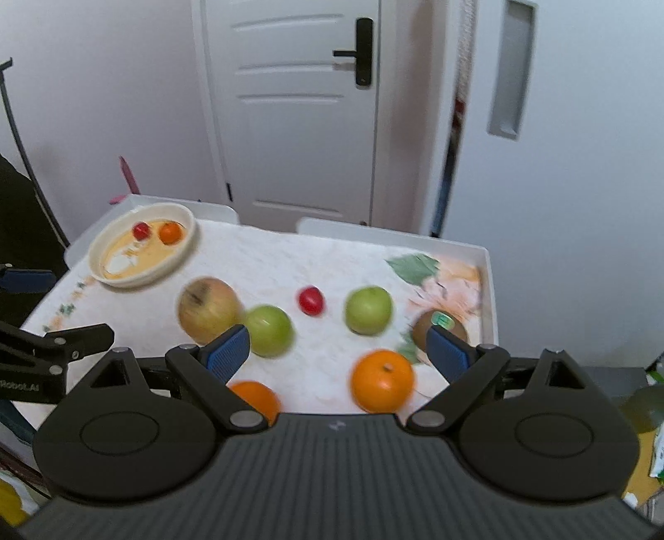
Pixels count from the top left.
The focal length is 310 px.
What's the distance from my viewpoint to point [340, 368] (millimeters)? 306
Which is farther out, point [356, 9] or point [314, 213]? point [314, 213]
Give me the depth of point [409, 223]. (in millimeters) 1396
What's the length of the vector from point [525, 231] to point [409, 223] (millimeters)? 984
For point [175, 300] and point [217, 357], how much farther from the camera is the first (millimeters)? 270
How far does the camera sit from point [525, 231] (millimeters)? 425
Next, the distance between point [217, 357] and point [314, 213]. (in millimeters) 1443
